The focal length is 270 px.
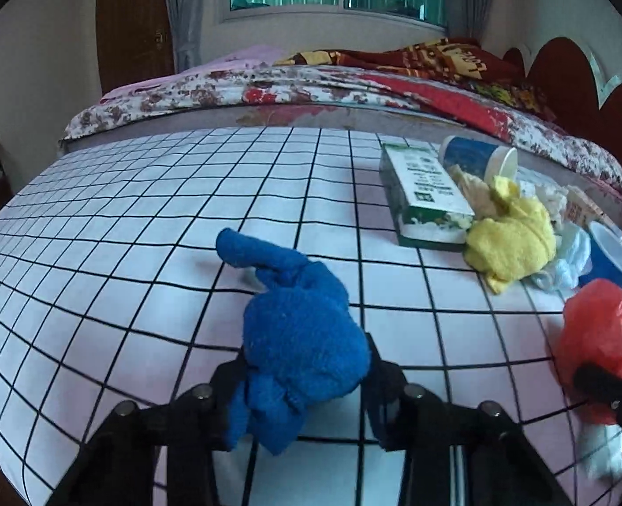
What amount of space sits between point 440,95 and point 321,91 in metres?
0.241

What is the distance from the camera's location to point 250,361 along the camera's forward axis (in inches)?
3.52

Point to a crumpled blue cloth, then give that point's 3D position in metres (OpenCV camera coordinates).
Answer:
(302, 338), at (-0.003, 0.028, 0.086)

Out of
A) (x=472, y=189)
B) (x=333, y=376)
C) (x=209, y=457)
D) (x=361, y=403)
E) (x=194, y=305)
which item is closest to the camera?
(x=209, y=457)

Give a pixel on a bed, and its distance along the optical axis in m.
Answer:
(315, 86), 0.430 m

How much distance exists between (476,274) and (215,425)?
0.187 metres

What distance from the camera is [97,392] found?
0.095 meters

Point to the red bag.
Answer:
[597, 324]

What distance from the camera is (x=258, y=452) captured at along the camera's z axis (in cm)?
8.7

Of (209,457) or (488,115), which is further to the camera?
(488,115)

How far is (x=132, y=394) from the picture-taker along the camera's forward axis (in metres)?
0.100

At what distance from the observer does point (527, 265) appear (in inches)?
5.65

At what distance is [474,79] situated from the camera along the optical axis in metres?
0.922

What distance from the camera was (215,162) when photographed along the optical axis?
302 mm

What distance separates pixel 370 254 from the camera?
183 mm

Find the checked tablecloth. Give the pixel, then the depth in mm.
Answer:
(95, 258), 172 mm

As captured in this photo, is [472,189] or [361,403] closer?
[361,403]

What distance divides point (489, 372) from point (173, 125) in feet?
1.996

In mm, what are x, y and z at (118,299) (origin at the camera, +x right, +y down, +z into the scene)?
(-127, 28, 144)

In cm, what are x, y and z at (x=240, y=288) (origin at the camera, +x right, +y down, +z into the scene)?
(-4.2, 2.1, 15.7)

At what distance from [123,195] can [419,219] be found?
30.0 cm
